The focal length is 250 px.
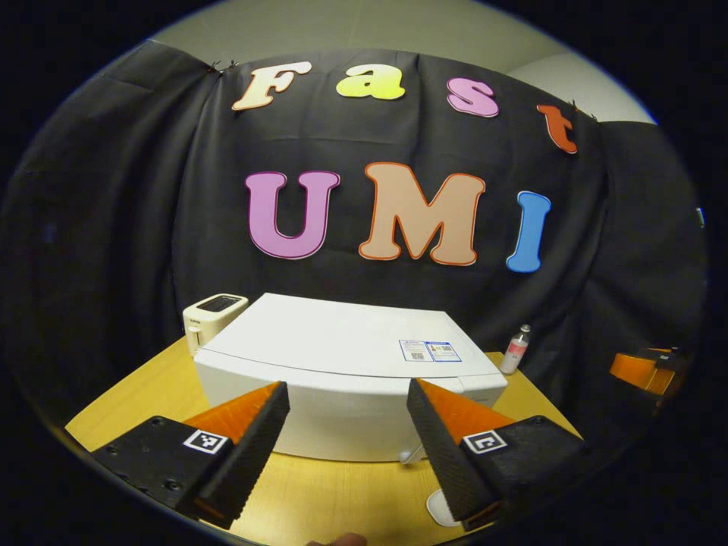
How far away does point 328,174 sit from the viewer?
618mm

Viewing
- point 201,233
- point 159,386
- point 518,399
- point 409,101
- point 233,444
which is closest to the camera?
point 233,444

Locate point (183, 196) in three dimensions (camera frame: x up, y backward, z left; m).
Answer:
(0.315, -0.640, 0.633)

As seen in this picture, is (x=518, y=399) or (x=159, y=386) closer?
(x=159, y=386)

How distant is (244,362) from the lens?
0.229 m

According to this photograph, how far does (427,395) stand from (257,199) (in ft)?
2.409

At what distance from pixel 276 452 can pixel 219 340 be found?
238 mm

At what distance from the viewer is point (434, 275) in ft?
2.161

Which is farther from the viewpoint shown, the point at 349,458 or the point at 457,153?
the point at 457,153

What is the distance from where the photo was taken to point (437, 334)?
0.371m

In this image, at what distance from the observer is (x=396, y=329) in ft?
1.226

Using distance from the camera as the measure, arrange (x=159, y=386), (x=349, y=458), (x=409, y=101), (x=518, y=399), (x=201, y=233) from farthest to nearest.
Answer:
(x=201, y=233) > (x=409, y=101) > (x=518, y=399) > (x=159, y=386) > (x=349, y=458)

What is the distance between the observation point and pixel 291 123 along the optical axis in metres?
0.614

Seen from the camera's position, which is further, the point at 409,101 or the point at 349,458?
the point at 409,101

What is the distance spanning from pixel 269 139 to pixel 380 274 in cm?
60.6

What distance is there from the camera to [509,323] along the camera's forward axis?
2.167ft

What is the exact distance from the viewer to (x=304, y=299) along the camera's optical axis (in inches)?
17.88

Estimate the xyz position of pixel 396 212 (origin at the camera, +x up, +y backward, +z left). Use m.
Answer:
(0.180, -0.614, -0.086)

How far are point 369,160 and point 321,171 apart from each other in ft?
0.462

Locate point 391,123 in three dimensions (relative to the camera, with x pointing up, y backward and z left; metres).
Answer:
(0.504, -0.592, -0.091)

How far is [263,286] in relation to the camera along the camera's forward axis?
0.710 m

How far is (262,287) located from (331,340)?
48.7cm

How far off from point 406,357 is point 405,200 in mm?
464
